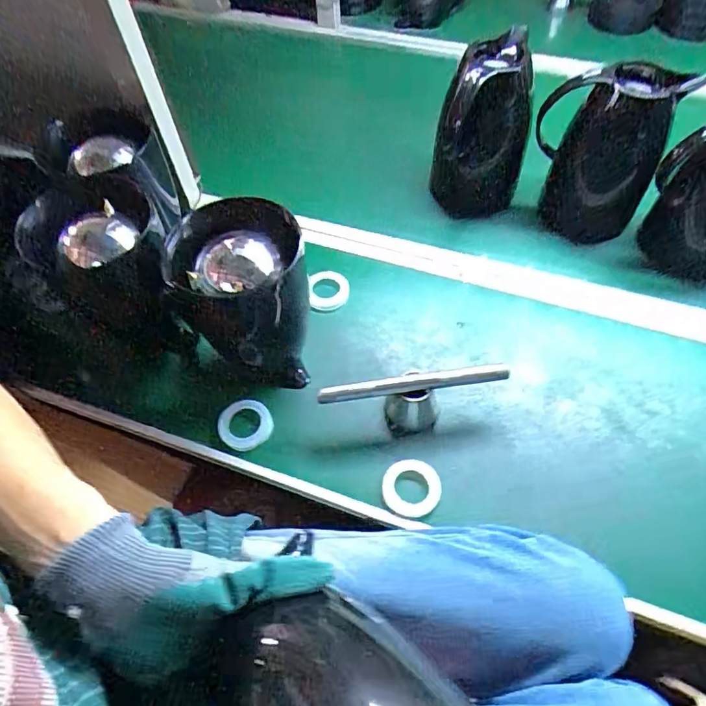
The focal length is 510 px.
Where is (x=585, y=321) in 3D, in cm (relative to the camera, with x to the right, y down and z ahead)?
(30.0, -4.1, 65.1)

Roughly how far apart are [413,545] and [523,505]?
155mm

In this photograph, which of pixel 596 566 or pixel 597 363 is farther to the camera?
pixel 597 363

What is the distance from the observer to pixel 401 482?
0.53m

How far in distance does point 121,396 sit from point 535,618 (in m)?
0.51

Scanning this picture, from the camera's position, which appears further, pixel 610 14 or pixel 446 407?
pixel 610 14

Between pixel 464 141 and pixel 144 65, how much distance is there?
39.6 cm

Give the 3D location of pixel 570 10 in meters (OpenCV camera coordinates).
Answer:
(0.472, -0.746, 1.099)

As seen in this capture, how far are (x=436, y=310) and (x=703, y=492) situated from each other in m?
0.35

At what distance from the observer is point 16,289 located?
1.789 feet

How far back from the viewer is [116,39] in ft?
1.76

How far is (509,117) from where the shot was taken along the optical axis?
67.1 centimetres

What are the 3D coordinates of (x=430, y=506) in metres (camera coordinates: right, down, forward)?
(0.079, 0.157, 0.517)

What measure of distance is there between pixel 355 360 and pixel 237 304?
0.564 ft

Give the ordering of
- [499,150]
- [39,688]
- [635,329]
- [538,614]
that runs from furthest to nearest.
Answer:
[499,150]
[635,329]
[538,614]
[39,688]

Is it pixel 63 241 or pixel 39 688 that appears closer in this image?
pixel 39 688

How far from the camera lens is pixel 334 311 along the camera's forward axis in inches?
25.74

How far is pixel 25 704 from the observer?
0.831 feet

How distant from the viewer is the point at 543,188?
74.6 centimetres

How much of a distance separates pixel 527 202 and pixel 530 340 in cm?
27.6

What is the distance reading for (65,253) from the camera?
1.697 ft

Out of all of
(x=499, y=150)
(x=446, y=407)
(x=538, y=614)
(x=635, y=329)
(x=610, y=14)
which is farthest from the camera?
(x=610, y=14)

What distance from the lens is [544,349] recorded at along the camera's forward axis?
61.3cm
